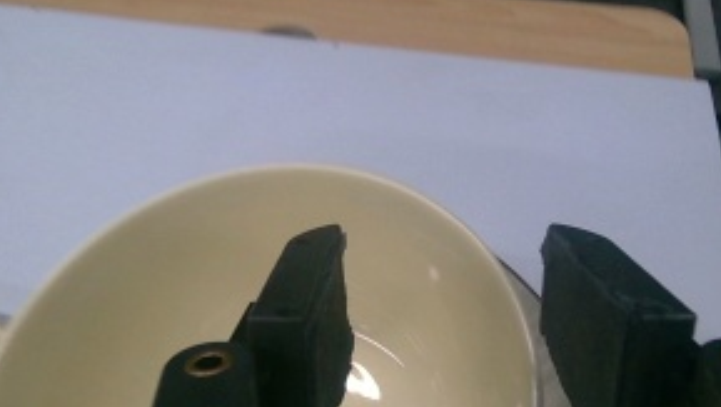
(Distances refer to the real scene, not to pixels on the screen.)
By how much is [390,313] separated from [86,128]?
0.661 ft

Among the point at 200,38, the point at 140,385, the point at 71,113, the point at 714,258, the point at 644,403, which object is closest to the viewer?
the point at 644,403

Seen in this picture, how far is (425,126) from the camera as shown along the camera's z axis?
10.46 inches

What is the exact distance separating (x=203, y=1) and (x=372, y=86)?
0.174 metres

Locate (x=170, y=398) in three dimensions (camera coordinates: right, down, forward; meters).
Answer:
(-0.021, 0.022, 0.061)

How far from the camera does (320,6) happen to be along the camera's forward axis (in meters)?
0.376

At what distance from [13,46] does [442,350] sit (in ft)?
1.057

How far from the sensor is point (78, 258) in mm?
139

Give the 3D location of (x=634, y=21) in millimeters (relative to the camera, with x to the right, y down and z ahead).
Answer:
(176, -117, 341)

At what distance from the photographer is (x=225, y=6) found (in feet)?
1.260

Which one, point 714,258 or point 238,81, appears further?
point 238,81

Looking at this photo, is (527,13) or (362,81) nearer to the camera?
(362,81)

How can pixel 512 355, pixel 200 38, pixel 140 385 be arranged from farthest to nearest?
pixel 200 38
pixel 140 385
pixel 512 355

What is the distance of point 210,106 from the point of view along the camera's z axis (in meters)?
0.289

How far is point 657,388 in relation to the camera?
0.224 feet

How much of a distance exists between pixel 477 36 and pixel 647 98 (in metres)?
0.116

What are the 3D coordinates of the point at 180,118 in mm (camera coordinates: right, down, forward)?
(-91, -43, 285)

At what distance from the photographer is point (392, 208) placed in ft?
0.494

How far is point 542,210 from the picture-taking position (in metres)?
0.227

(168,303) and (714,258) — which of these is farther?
(714,258)

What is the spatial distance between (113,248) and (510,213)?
0.502ft

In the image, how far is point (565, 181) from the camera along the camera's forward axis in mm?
236

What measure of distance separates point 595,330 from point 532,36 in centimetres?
29.8
